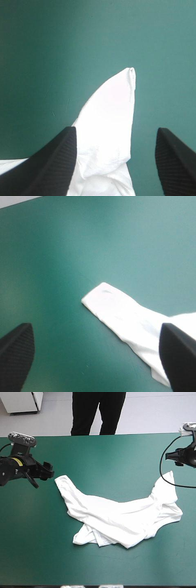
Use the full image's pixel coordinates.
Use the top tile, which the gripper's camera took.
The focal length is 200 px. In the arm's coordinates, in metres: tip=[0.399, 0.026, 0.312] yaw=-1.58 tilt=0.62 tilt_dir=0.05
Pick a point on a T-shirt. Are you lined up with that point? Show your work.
T-shirt: pixel (110, 119)
Where the gripper would land if it went straight down: (119, 141)
Offset right in the image ~ -0.016 m
Offset up in the image ~ 0.038 m
Image right, in the arm's axes = (cos(yaw), sin(yaw)) = (cos(-1.58), sin(-1.58)) = (-0.009, -1.000)
Image up, in the arm's axes = (-sin(yaw), cos(yaw)) = (1.000, -0.009)
Move = offset right * image right + offset up * image up = -0.016 * (-0.009, -1.000) + 0.038 * (1.000, -0.009) = (0.038, 0.016) m
Target = tip + move = (0.399, 0.026) + (0.038, 0.016) = (0.437, 0.042) m
Length of the move = sqrt(0.038**2 + 0.016**2) = 0.041 m
Lined up (within 0.02 m)? 0.041 >= 0.02, so no
